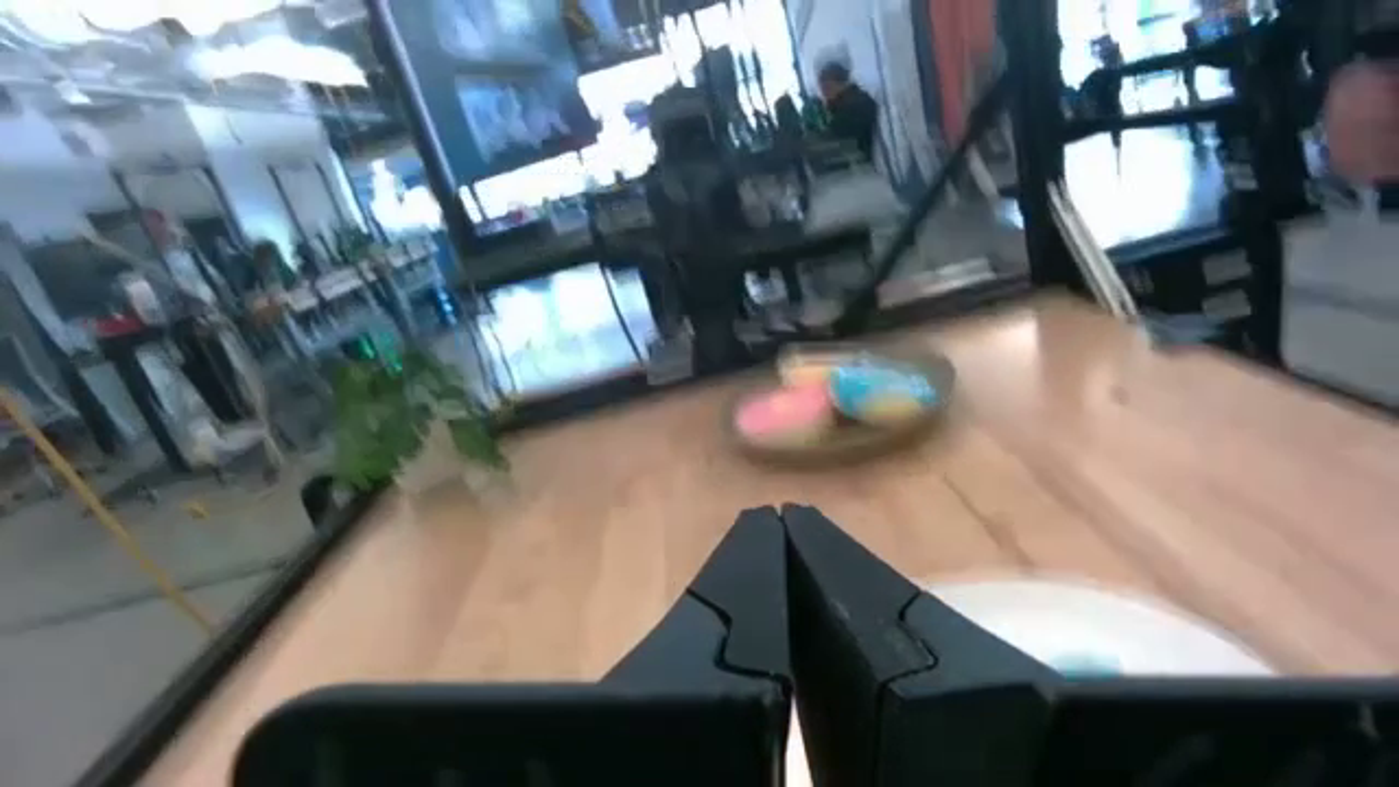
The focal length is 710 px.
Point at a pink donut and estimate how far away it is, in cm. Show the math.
Location: (783, 416)
Endpoints: (737, 423), (834, 410)
Size in the image = sqrt((834 - 737)^2 + (423 - 410)^2) = 98 px
Real size: about 8.0 cm
Distance = focal length * real size / size in the image = 710 * 8.0 / 98 = 58.0 cm
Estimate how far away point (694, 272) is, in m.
0.750
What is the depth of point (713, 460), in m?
0.590
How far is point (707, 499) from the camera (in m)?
0.531
